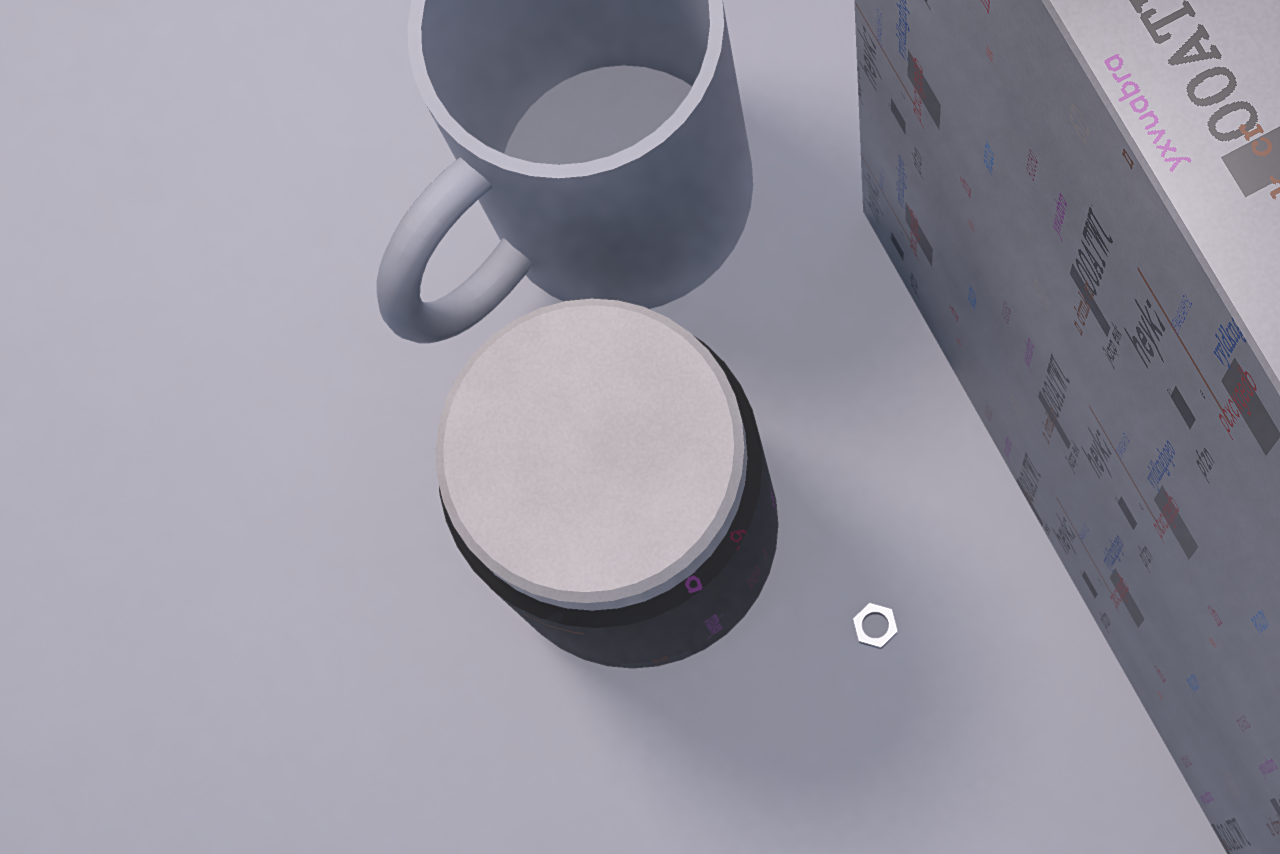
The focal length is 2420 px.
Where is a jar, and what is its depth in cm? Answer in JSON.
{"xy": [608, 482], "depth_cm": 50.9}
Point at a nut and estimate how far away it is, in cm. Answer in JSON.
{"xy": [871, 611], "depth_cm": 59.4}
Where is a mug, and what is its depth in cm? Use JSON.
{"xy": [571, 113], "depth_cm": 63.1}
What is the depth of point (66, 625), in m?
0.620
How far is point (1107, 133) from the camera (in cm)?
34.6
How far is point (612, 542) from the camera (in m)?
0.506
